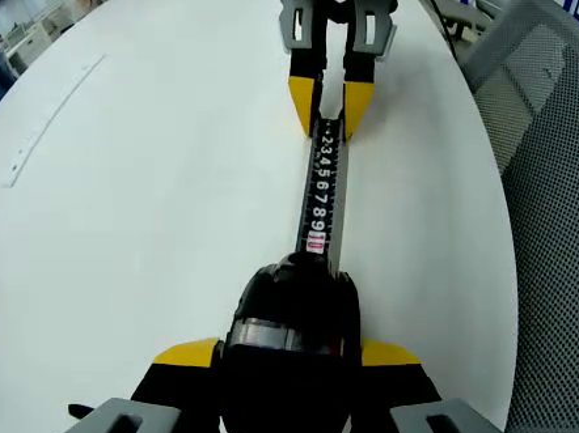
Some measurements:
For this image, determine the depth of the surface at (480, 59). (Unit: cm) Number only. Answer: 24.2
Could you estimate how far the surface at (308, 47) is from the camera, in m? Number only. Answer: 0.183
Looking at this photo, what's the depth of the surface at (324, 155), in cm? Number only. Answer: 20.4
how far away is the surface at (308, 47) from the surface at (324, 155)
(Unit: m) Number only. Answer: 0.086
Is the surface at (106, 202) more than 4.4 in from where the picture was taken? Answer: yes
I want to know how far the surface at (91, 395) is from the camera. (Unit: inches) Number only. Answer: 5.5
